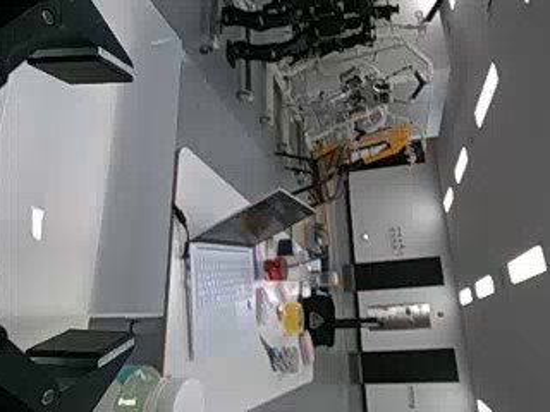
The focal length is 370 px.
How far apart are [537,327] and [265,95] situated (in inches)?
155.66

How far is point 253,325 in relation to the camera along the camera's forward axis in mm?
1080

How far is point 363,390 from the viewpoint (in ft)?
24.874

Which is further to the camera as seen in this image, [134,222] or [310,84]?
[310,84]

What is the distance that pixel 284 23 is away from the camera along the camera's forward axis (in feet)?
9.500

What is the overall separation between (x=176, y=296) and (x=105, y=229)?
14.11 inches

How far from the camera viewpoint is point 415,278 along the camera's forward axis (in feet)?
26.007

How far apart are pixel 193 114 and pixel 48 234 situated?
2.216 m

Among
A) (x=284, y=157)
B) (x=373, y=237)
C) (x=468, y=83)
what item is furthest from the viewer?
(x=373, y=237)

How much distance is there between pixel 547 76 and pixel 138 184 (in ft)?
13.626

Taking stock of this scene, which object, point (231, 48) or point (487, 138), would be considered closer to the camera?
point (231, 48)

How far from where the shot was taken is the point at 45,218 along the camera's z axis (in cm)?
36.8

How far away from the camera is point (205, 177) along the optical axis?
0.938m

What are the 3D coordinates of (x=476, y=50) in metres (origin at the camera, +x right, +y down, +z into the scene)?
(2.949, -2.277, 5.168)

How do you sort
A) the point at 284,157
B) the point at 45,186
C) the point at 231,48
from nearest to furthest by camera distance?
the point at 45,186 < the point at 231,48 < the point at 284,157

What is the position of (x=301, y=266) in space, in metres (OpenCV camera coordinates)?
(0.088, 0.196, 1.200)

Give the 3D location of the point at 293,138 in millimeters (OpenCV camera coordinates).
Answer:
(244, -879, 4829)

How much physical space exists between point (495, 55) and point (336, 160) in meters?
2.641

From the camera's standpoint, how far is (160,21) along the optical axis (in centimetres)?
43.9

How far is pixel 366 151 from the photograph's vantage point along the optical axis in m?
6.202

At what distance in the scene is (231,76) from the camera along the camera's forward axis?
3179mm

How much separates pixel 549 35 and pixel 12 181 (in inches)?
168.59
